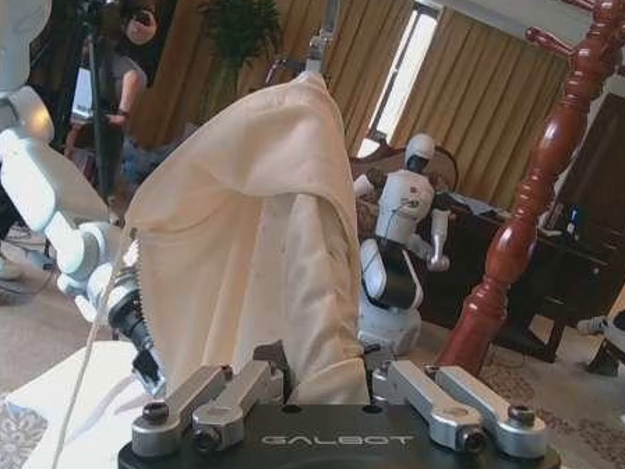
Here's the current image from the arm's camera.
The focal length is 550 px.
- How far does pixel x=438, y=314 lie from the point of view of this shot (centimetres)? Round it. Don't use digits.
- Three hundred sixty-seven centimetres
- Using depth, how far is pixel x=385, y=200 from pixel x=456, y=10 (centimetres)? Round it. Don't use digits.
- Two hundred ninety-six centimetres
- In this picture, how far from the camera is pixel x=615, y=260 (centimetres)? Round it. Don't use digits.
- Five hundred centimetres
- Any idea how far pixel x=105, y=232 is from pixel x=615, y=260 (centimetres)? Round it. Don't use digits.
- Five hundred twenty-six centimetres
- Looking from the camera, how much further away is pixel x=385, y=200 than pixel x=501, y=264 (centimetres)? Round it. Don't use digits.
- One hundred ninety-two centimetres
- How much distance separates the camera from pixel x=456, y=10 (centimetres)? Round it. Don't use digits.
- Five hundred ten centimetres
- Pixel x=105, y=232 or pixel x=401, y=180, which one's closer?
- Pixel x=105, y=232
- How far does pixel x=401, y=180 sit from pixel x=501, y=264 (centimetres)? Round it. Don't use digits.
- One hundred ninety-one centimetres
